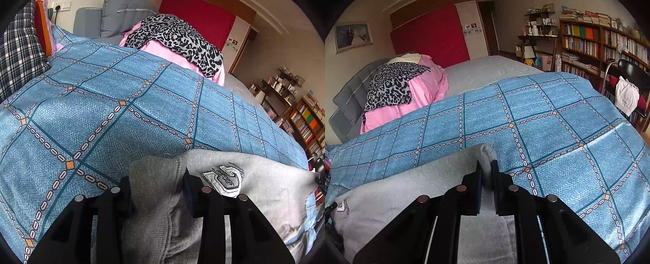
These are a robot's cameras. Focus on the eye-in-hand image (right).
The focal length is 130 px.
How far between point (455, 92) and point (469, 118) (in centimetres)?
78.7

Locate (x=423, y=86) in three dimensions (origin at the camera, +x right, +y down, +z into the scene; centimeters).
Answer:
(-45.9, -33.6, 78.5)

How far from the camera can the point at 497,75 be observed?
115.4 cm

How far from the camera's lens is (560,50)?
5.270 feet

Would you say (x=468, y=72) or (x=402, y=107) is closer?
(x=402, y=107)

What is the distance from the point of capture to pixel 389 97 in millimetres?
666

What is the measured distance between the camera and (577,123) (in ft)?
0.833

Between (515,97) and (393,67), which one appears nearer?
(515,97)

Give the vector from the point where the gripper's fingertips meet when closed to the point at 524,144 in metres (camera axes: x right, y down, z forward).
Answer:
(0.081, -0.013, 0.128)

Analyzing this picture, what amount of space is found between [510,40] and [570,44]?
8.131 ft

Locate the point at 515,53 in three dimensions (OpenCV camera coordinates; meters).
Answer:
(0.930, -2.556, 3.335)

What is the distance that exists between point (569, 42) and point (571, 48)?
128 millimetres

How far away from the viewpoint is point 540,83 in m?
0.393

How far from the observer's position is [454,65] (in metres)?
2.072

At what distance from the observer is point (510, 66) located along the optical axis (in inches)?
52.43

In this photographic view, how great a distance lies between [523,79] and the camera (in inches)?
17.02

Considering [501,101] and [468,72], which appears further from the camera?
[468,72]

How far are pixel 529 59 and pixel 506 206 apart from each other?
10.938 feet

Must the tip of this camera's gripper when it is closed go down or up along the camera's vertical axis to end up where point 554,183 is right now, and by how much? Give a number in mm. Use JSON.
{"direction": "down", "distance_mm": 50}

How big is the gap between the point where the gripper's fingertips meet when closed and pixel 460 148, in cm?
17.1

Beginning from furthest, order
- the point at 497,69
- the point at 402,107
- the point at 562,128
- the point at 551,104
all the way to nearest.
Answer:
1. the point at 497,69
2. the point at 402,107
3. the point at 551,104
4. the point at 562,128

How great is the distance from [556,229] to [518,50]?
365.6 cm

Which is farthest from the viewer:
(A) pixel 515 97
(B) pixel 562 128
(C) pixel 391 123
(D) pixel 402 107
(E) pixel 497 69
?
(E) pixel 497 69

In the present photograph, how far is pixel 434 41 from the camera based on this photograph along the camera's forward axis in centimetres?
229.1

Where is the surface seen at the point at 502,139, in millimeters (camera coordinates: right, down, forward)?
(38, 14, 281)

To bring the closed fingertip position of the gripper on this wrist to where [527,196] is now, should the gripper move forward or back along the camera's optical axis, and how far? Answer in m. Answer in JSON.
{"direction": "back", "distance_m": 0.063}

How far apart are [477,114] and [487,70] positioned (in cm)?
120.3
